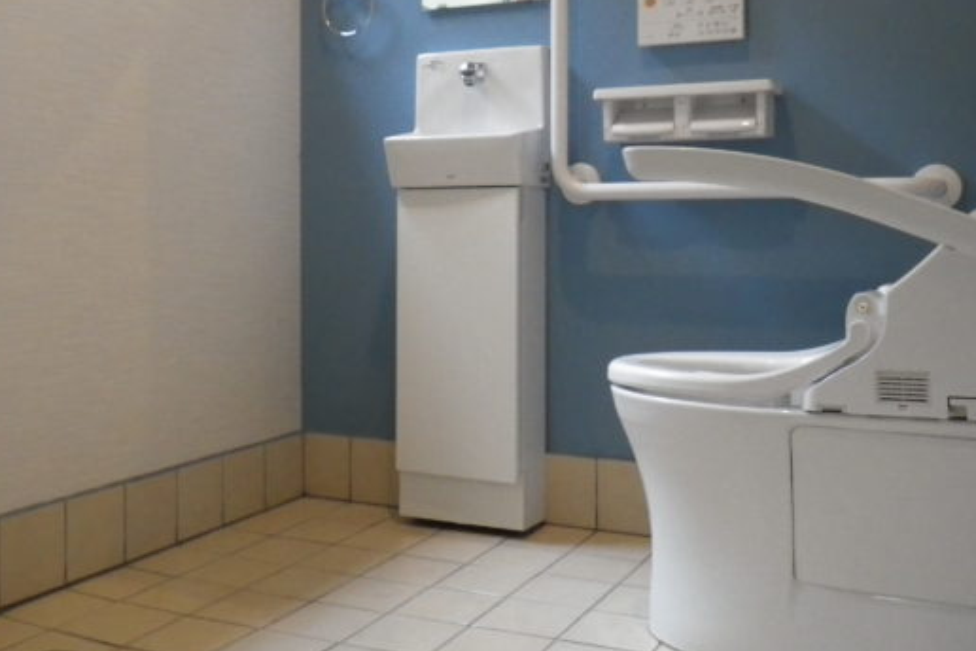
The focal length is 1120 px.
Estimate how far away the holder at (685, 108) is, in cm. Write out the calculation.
Edge pixels: (601, 116), (774, 108)
True span ≈ 34.4 cm
Span in the image = √((774 - 601)² + (116 - 108)²) = 173 px
Distance = focal length × true span / span in the image = 1120 × 34.4 / 173 = 222.7 cm
